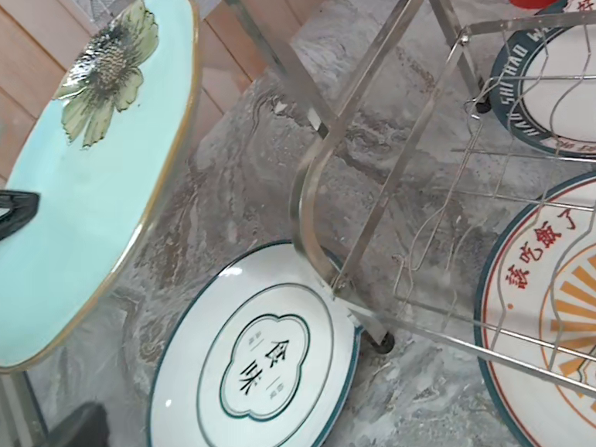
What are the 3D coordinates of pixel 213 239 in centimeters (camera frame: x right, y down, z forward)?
(-8.9, 1.1, 59.4)

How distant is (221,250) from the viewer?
0.576m

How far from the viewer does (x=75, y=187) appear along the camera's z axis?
33.1cm

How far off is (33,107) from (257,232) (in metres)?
0.341

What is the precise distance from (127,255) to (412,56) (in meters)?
0.435

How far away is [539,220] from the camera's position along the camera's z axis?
0.360 meters

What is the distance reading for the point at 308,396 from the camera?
41.2 cm

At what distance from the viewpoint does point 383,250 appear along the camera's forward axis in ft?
1.479

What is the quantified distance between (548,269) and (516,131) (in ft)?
0.395

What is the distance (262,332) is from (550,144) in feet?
0.927

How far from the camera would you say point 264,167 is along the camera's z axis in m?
0.616

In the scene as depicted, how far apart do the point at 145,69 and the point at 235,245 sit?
0.902ft

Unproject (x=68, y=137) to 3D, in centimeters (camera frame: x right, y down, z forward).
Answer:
(-15.0, -5.7, 36.2)

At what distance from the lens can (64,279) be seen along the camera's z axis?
0.952ft

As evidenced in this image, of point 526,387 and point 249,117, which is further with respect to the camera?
point 249,117

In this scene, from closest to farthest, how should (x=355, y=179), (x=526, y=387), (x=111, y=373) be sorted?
1. (x=526, y=387)
2. (x=355, y=179)
3. (x=111, y=373)

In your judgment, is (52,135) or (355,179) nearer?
(52,135)

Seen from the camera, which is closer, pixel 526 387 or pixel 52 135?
pixel 526 387

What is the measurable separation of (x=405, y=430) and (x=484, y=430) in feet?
0.175

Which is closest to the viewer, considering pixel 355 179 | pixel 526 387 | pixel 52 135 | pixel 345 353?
pixel 526 387

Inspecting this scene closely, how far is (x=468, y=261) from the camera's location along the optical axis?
0.397 meters

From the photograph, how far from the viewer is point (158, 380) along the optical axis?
0.488 metres

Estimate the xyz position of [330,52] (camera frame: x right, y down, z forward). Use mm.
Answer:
(45, -221, 685)
